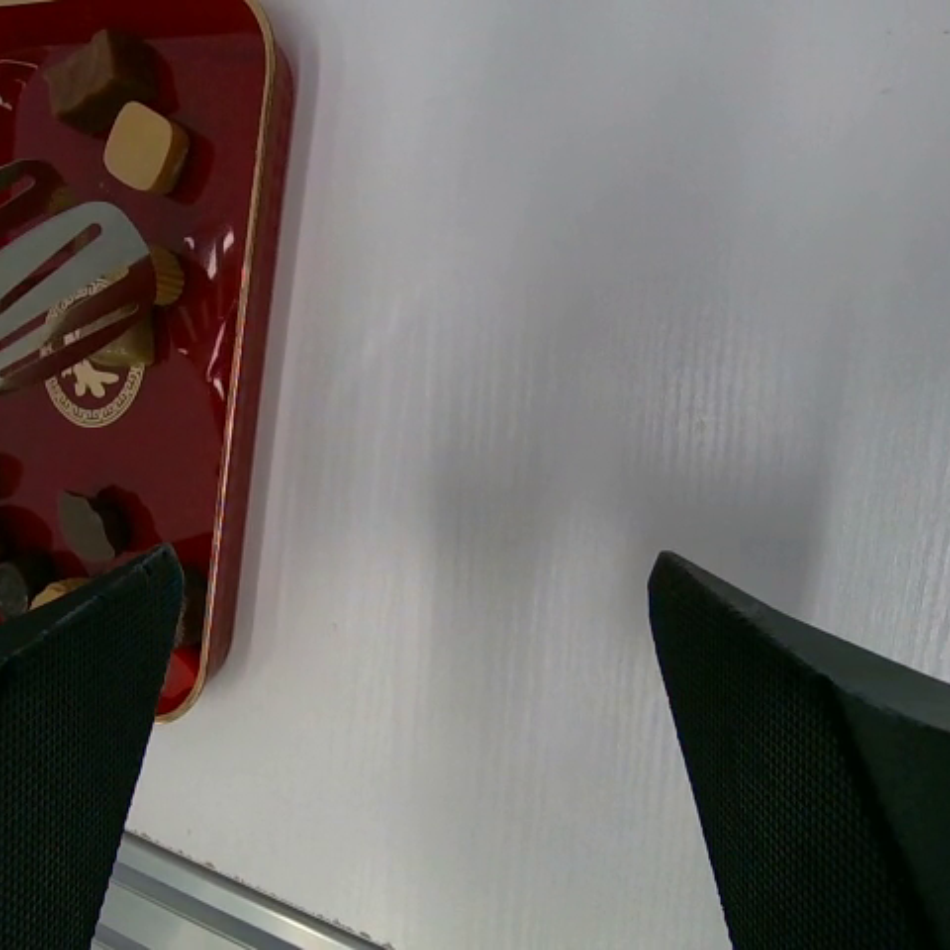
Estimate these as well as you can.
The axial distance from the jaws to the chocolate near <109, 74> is 18.1cm.
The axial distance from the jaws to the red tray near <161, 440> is 10.3cm.
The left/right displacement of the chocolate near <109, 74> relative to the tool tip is 10.3cm to the left.
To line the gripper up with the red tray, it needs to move 9.2cm to the left.
